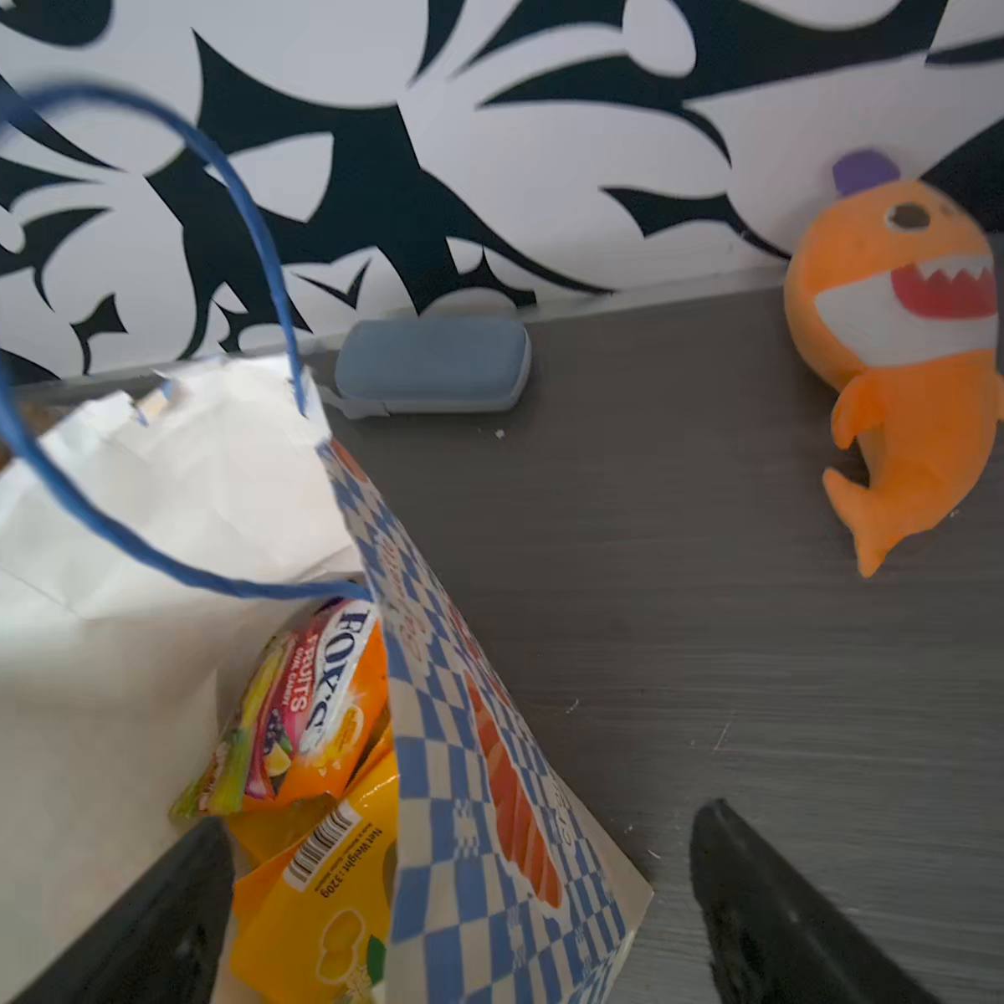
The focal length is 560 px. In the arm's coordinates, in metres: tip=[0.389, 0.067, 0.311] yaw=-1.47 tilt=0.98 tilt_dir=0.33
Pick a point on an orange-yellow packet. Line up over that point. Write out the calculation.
Orange-yellow packet: pixel (288, 750)
Spot straight below the gripper: (624, 824)
Gap right in the picture ~ -0.165 m
Gap up in the picture ~ 0.032 m
Picture right, in the arm's axes = (cos(yaw), sin(yaw)) = (cos(-1.47), sin(-1.47)) = (0.101, -0.995)
Picture up, in the arm's axes = (-sin(yaw), cos(yaw)) = (0.995, 0.101)
Move = gap right * picture right + gap up * picture up = -0.165 * (0.101, -0.995) + 0.032 * (0.995, 0.101) = (0.015, 0.167) m
Goal = tip + move = (0.389, 0.067) + (0.015, 0.167) = (0.404, 0.234) m
Distance to move = sqrt(0.015**2 + 0.167**2) = 0.168 m
Lined up before moving (within 0.02 m)? 0.168 >= 0.02, so no
